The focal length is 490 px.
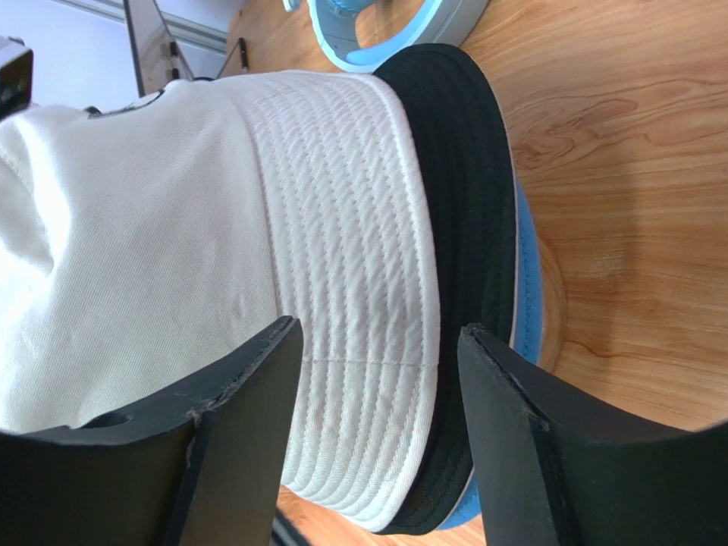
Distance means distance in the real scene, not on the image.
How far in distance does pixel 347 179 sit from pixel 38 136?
0.366 ft

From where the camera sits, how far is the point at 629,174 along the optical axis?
24.4 centimetres

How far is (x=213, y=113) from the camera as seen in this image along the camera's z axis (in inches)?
7.41

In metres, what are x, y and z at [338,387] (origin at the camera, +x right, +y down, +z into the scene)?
(-0.009, 0.040, 0.172)

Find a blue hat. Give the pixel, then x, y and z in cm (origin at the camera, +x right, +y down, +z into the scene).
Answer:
[519,285], at (5.5, 0.4, 17.2)

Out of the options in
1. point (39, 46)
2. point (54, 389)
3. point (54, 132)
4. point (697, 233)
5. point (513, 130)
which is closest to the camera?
point (54, 389)

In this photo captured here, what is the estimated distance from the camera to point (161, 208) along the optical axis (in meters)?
0.167

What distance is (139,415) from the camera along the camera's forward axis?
7.5cm

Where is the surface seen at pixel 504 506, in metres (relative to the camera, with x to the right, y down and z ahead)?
(0.026, 0.043, 0.090)

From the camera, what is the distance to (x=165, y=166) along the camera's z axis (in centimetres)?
17.5

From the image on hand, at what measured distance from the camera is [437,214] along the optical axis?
177 millimetres

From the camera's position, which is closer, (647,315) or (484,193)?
(484,193)

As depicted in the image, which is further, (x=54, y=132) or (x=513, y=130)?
(x=513, y=130)

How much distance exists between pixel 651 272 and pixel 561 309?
0.176ft

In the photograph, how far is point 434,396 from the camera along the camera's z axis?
6.68 inches

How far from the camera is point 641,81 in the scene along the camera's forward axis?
0.791 feet

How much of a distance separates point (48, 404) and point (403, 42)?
30.8cm

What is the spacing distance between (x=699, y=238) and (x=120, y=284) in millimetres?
237
